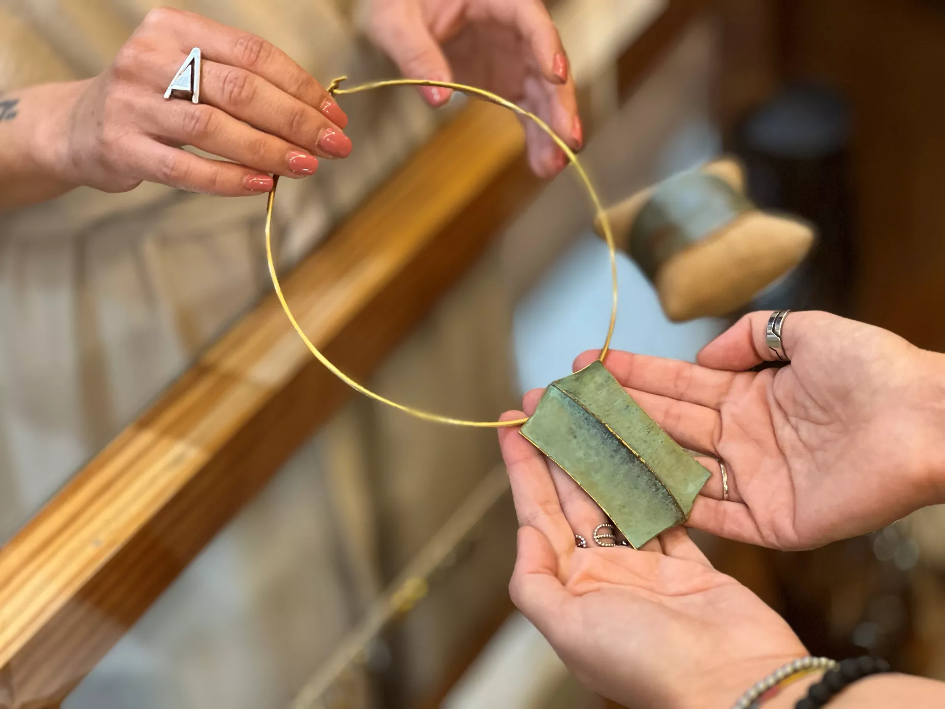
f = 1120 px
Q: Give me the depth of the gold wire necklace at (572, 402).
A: 41.5 cm.
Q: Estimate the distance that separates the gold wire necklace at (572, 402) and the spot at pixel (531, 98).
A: 15.1 cm.
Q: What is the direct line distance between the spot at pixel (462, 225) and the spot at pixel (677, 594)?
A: 19.7 cm.
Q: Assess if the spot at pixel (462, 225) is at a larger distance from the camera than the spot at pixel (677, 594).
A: Yes.
